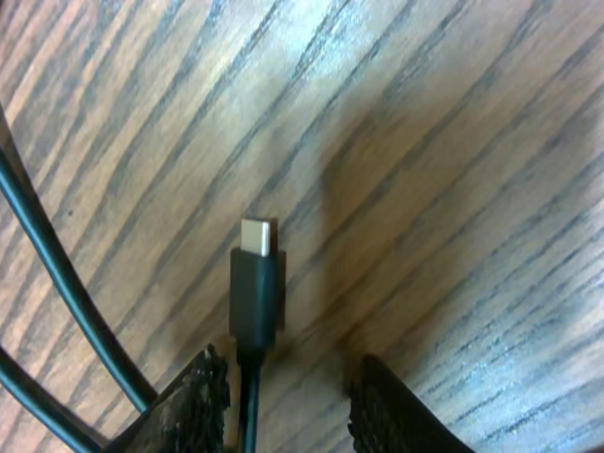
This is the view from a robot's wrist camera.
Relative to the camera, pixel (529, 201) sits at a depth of 8.8cm.
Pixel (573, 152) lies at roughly 8.4cm from the camera.
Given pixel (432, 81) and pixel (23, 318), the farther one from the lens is pixel (23, 318).
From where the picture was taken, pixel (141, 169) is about 9.9cm away.
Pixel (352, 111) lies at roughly 8.8cm from the camera.
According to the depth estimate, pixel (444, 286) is 9.4cm from the camera.
